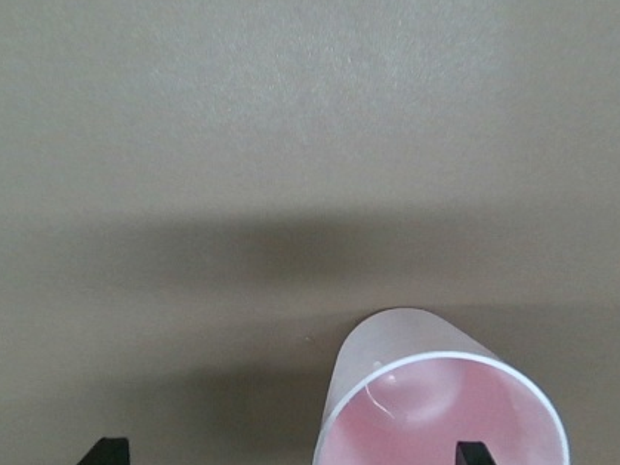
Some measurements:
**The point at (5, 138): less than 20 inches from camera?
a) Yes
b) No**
a

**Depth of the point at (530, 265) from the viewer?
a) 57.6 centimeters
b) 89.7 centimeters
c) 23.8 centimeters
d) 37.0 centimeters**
c

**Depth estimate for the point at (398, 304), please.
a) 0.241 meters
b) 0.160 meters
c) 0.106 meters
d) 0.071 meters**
a

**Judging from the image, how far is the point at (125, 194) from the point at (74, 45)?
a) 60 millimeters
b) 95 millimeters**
a

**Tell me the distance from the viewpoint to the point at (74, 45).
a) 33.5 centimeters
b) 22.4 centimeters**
b

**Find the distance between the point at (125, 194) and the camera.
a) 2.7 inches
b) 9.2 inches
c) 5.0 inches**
b

